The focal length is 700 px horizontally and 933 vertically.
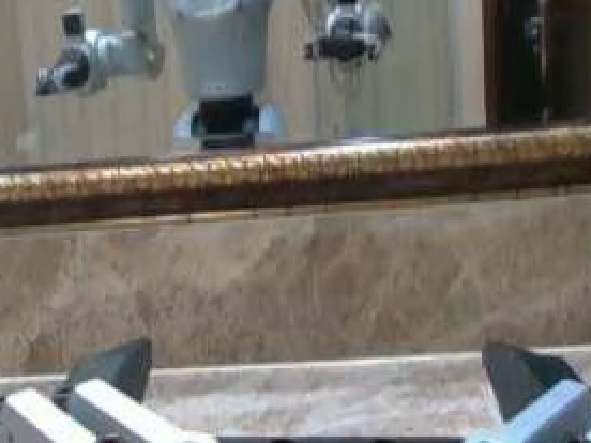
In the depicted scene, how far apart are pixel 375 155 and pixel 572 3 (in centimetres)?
98.6

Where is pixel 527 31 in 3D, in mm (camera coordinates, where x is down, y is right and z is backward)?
(-348, 563, -1669)

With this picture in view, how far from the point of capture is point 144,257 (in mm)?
755

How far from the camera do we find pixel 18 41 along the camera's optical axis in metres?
2.744

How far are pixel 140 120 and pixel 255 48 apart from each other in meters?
1.262

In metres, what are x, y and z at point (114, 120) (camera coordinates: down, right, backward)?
(-0.296, -0.703, -2.671)

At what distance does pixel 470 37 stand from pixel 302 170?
1.102m

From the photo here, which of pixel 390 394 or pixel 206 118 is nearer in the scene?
pixel 390 394

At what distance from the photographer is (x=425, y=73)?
9.055 feet

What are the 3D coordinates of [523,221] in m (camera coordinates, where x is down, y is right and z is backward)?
(-0.001, 0.234, -0.721)

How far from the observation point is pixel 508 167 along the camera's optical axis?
709 mm

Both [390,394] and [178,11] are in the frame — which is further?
[178,11]

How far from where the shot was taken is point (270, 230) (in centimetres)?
74.1

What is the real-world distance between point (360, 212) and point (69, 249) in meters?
0.318

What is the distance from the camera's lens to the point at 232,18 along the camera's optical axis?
1453 mm

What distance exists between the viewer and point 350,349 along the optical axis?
752mm

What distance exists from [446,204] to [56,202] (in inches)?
16.35

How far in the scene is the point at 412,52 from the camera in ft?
9.069

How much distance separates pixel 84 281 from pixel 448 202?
15.60 inches

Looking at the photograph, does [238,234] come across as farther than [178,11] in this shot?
No

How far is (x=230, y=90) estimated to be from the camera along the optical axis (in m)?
1.491
